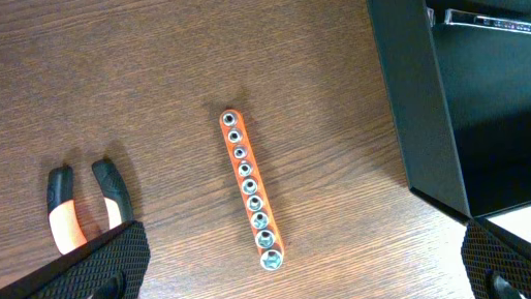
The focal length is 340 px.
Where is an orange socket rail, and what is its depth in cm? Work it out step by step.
Pixel: (231, 123)
Edges: (229, 109), (276, 268)
Apparent span = √((276 - 229)² + (268 - 109)²) = 166 px
Physical span ≈ 12.0 cm
Distance from the camera = focal length · physical span / apparent span = 340 · 12.0 / 166 = 24.6 cm
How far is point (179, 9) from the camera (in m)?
0.25
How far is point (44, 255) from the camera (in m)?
0.25
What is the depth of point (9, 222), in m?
0.25
